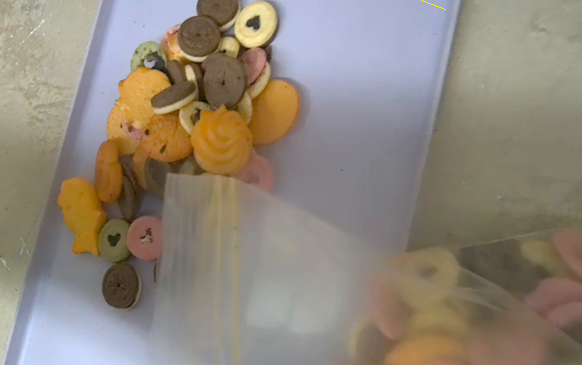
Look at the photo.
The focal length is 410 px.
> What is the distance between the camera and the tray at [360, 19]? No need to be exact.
0.29 metres
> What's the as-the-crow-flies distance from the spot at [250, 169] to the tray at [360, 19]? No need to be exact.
0.11 metres
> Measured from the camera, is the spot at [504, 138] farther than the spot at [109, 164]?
No
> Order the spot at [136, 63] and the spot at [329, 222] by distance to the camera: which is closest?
The spot at [329, 222]
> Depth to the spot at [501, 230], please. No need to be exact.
0.24 metres
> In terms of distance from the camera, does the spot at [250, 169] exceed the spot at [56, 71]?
No
